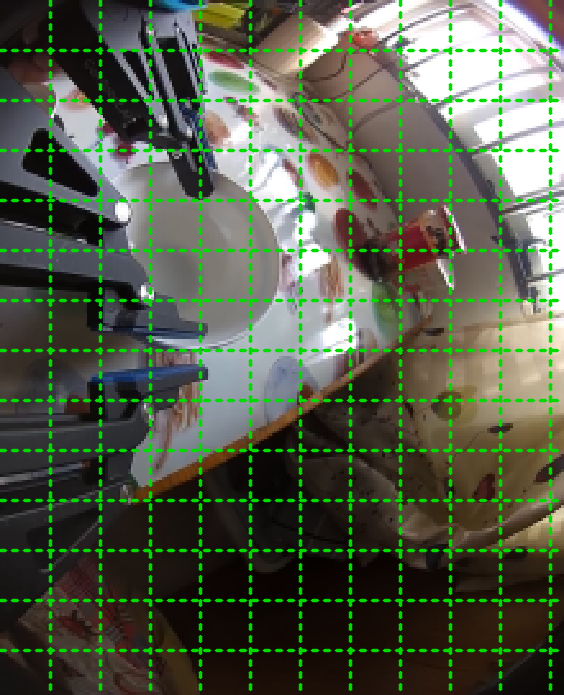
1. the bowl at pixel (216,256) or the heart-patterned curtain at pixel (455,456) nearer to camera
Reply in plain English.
I'd say the bowl.
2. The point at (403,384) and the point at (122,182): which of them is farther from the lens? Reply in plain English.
Probably the point at (403,384).
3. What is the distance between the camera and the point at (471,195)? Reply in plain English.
Its depth is about 34.6 cm.
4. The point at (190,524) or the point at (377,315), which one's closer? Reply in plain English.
Closer: the point at (377,315)
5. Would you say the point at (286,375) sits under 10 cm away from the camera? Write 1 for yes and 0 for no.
0
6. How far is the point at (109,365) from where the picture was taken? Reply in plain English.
The depth is 13.8 cm.
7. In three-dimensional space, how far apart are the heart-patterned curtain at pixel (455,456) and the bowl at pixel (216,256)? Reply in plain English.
~41.0 cm
